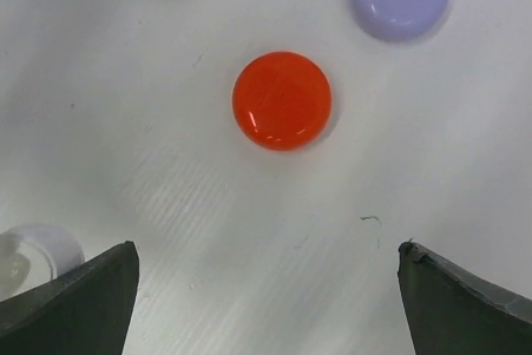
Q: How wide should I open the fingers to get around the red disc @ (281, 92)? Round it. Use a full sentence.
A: Edge to edge, the red disc @ (281, 92) spans 5 cm.
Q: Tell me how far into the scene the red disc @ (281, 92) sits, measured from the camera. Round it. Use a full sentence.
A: From where the picture was taken, the red disc @ (281, 92) is about 22 cm away.
